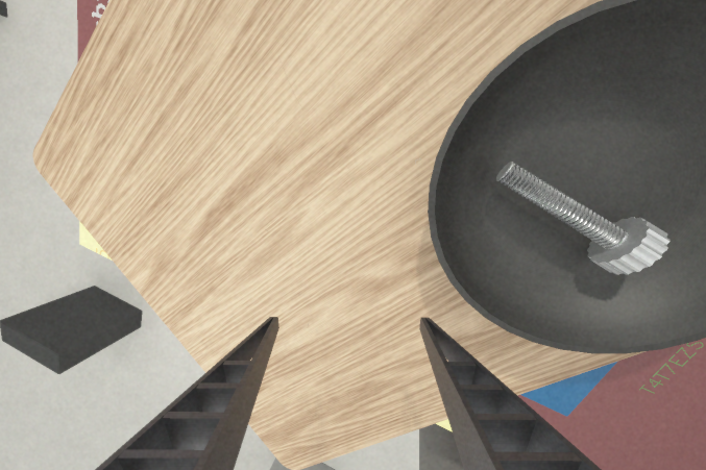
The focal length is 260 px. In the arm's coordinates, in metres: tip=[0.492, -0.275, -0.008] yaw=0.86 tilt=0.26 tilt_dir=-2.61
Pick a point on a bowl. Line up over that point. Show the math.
Bowl: pixel (608, 147)
Going straight down, the gripper lands at: (374, 264)
Error right in the picture ~ 0.103 m
Error up in the picture ~ 0.066 m
Picture right, in the arm's axes = (cos(yaw), sin(yaw)) = (cos(0.86), sin(0.86)) = (0.652, 0.758)
Picture up, in the arm's axes = (-sin(yaw), cos(yaw)) = (-0.758, 0.652)
Move = error right * picture right + error up * picture up = 0.103 * (0.652, 0.758) + 0.066 * (-0.758, 0.652) = (0.017, 0.121) m
New position = tip + move = (0.492, -0.275) + (0.017, 0.121) = (0.509, -0.154) m
Distance to move = sqrt(0.017**2 + 0.121**2) = 0.122 m
Lined up already (within 0.02 m)? 0.122 >= 0.02, so no
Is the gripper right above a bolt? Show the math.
Bolt: pixel (614, 241)
Going straight down, the gripper lands at: (374, 264)
Error right in the picture ~ 0.104 m
Error up in the picture ~ 0.028 m
Picture right, in the arm's axes = (cos(yaw), sin(yaw)) = (cos(0.86), sin(0.86)) = (0.652, 0.758)
Picture up, in the arm's axes = (-sin(yaw), cos(yaw)) = (-0.758, 0.652)
Move = error right * picture right + error up * picture up = 0.104 * (0.652, 0.758) + 0.028 * (-0.758, 0.652) = (0.047, 0.097) m
New position = tip + move = (0.492, -0.275) + (0.047, 0.097) = (0.539, -0.178) m
Distance to move = sqrt(0.047**2 + 0.097**2) = 0.108 m
Lined up (within 0.02 m)? 0.108 >= 0.02, so no
